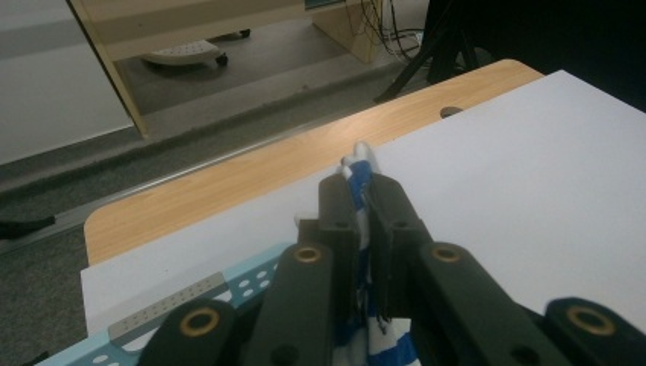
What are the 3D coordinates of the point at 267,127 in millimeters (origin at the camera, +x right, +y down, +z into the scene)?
(-234, -235, 1415)

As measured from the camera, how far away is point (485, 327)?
5.2 centimetres

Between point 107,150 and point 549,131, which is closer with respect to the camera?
point 549,131

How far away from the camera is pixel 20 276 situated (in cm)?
96.5

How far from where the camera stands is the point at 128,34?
111.0cm

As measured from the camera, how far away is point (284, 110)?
148.9 centimetres

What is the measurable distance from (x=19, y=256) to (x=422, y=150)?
48.48 inches

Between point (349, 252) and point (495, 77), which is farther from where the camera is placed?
point (495, 77)

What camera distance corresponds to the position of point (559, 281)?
0.334m

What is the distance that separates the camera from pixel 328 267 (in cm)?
6.8

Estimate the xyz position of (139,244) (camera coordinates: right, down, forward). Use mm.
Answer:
(-208, 71, 374)

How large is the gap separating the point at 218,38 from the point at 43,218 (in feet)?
4.203

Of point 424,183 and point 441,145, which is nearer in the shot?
point 424,183

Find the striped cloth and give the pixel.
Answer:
(361, 168)

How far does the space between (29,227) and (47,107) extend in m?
0.399

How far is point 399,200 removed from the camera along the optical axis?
9.2 centimetres

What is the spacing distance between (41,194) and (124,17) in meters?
0.682

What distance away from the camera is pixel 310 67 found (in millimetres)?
1713
